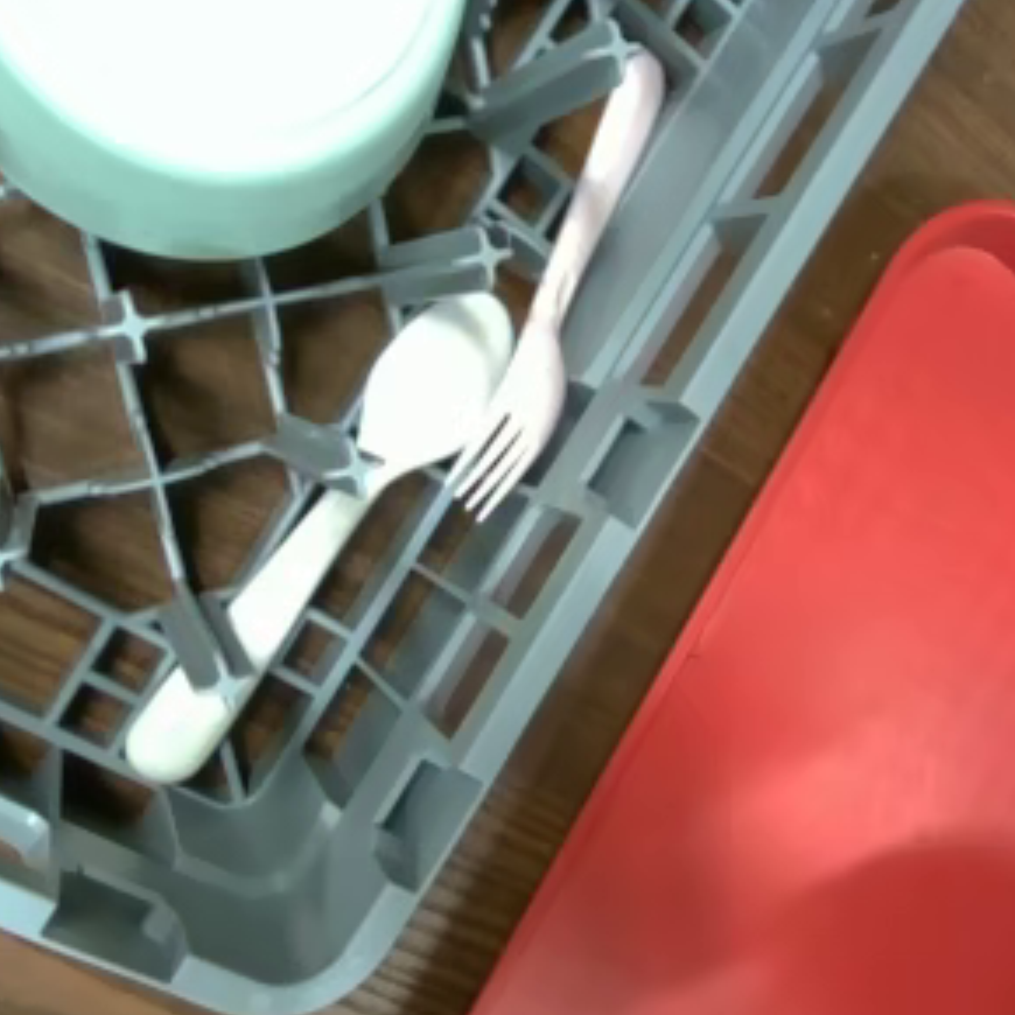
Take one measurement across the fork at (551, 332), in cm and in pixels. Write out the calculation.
True span ≈ 13.8 cm
Opposite edges: (476, 519), (660, 65)
Span in the image = √((660 − 476)² + (519 − 65)²) = 490 px
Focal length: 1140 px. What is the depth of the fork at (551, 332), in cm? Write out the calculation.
Depth = focal length × true span / span in the image = 1140 × 13.8 / 490 = 32.1 cm
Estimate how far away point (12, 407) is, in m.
0.296
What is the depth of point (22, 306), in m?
0.292
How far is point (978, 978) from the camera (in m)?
0.464
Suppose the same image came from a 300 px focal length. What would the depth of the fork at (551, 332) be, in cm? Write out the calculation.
Depth = focal length × true span / span in the image = 300 × 13.8 / 490 = 8.4 cm
